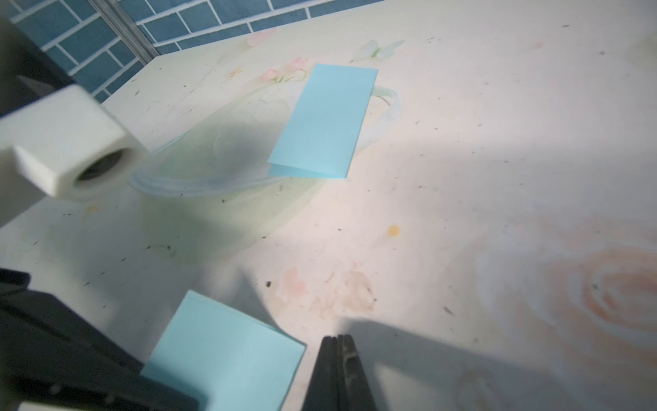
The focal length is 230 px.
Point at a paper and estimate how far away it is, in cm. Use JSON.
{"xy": [313, 150], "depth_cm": 16.5}
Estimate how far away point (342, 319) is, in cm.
10.7
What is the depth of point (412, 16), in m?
0.248
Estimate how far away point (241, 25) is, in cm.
42.7
